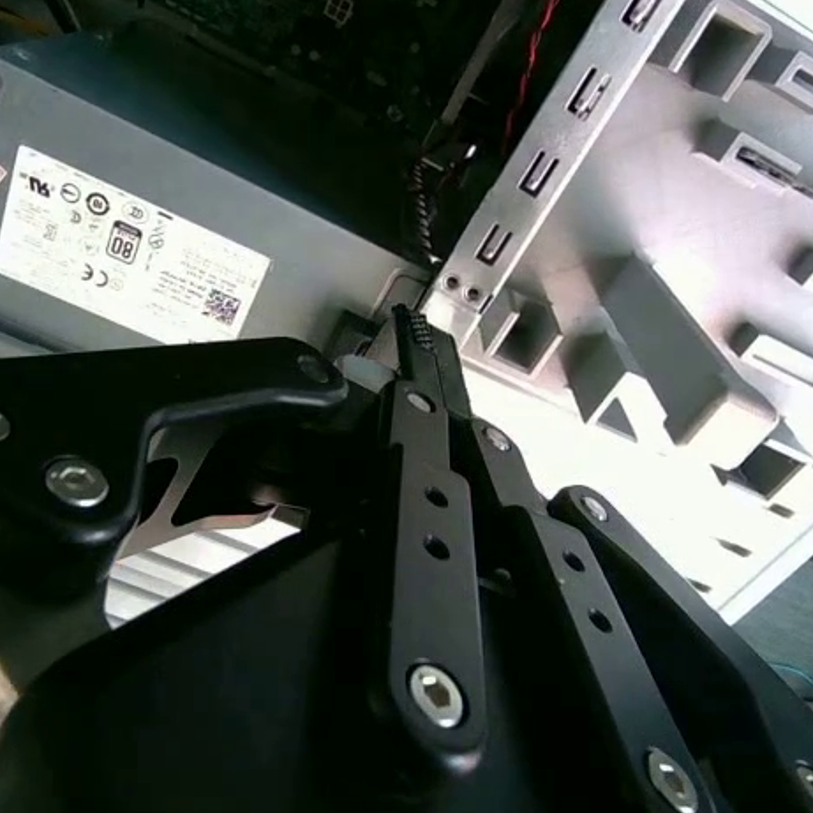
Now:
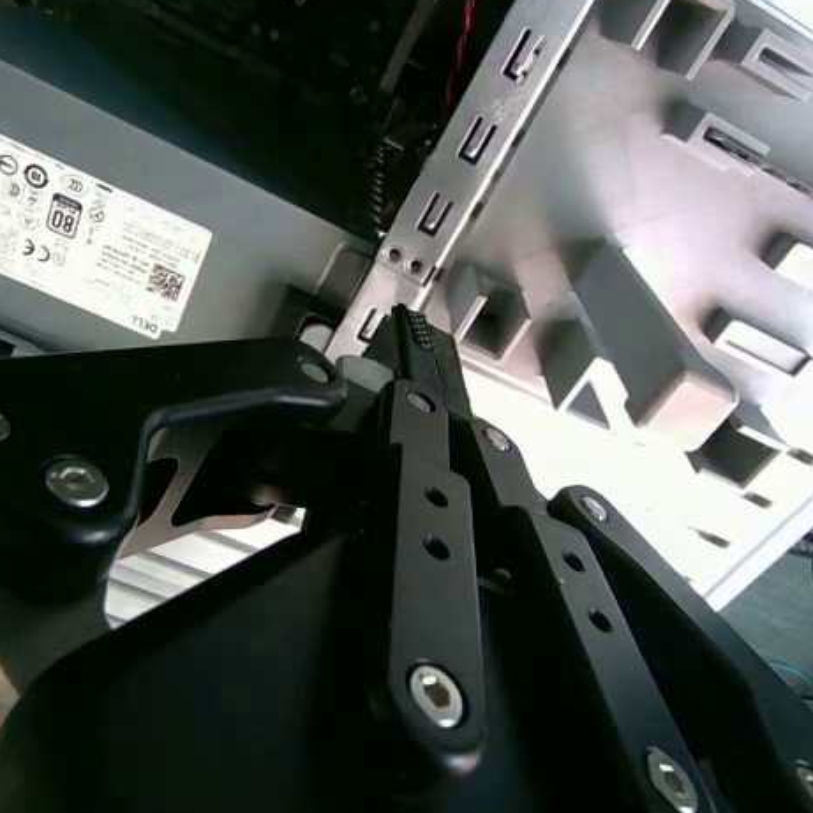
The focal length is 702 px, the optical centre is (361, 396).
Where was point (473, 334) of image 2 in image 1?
[505, 349]
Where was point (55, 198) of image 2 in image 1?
[116, 225]
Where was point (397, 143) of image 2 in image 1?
[438, 165]
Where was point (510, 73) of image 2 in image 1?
[574, 109]
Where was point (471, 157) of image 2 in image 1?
[532, 190]
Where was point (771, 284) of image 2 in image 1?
[798, 299]
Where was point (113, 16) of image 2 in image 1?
[154, 37]
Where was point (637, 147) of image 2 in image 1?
[668, 165]
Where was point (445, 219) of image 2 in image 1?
[503, 249]
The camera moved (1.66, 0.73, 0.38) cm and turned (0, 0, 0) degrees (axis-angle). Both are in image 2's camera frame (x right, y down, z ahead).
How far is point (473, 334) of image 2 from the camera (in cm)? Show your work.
Match in image 1: (505, 349)
Lens distortion: small
Corrected for the turn = (505, 349) rotated by (0, 0, 0) degrees = (505, 349)
Parallax in x = 505 − 473 = 32 px
Pixels from centre = 505 − 361 = 144 px
Depth = (focal length × move right − pixels from centre × move ahead) / parallax = (702 × 1.66 − 144 × 0.38) / 32 = (1165.32 − 54.72) / 32 = 1110.6 / 32 = 34.7 cm
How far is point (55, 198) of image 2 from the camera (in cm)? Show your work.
Match in image 1: (116, 225)
Lens distortion: small
Corrected for the turn = (116, 225) rotated by (0, 0, 0) degrees = (116, 225)
Parallax in x = 116 − 55 = 61 px
Pixels from centre = 116 − 361 = -245 px
Depth = (focal length × move right − pixels from centre × move ahead) / parallax = (702 × 1.66 − (-245) × 0.38) / 61 = (1165.32 − (-93.1)) / 61 = 1258.42 / 61 = 20.6 cm
